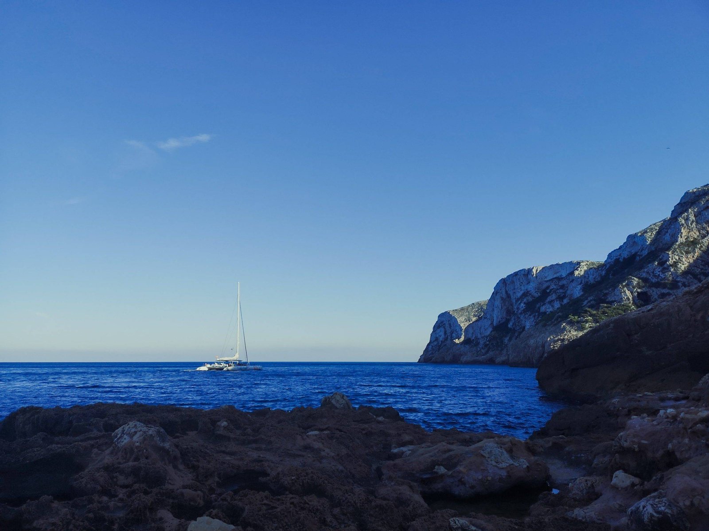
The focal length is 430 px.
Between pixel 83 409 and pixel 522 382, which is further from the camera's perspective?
pixel 522 382

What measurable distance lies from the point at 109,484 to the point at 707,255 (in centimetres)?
8651

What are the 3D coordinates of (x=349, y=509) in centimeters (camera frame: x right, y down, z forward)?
(-9, 494, 870)

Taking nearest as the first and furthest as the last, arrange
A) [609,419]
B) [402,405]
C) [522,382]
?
[609,419]
[402,405]
[522,382]

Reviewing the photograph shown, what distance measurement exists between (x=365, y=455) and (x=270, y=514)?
6.53 meters

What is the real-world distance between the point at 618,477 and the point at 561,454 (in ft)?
16.8

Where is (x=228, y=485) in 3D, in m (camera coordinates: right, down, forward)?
(-2.87, 5.04, 9.84)

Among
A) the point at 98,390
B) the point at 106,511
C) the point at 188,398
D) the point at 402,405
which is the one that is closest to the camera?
the point at 106,511

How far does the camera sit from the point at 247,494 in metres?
8.95

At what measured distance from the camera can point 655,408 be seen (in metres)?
15.0

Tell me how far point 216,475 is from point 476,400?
29.9 meters

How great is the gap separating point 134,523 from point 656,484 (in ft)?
31.4

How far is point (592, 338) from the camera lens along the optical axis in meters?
37.0

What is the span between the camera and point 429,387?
2037 inches

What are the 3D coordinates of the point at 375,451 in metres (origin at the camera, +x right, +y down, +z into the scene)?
(0.72, 6.36, 14.73)

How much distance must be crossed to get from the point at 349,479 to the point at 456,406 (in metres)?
22.4

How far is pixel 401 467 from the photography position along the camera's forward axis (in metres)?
12.2

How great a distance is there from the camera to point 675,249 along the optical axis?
72.6m

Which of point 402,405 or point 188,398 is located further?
point 188,398

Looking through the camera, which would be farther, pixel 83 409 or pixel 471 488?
pixel 83 409

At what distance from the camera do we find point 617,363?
33.3 m

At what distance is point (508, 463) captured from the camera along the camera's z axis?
11.4 meters

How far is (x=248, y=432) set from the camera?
15.0 meters
